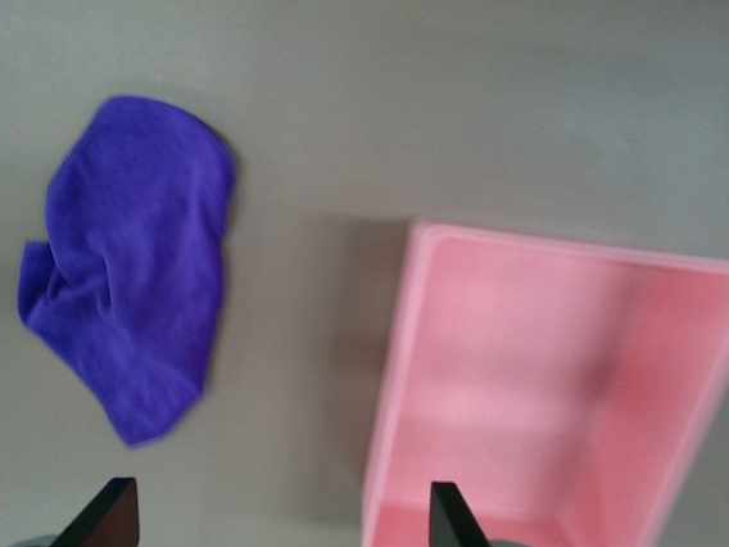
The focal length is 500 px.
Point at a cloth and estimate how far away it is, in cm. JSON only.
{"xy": [120, 294], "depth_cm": 43.2}
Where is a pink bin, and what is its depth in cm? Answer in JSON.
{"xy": [556, 375], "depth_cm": 47.1}
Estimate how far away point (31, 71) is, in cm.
39.0
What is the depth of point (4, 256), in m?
0.442
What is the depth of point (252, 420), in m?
0.496
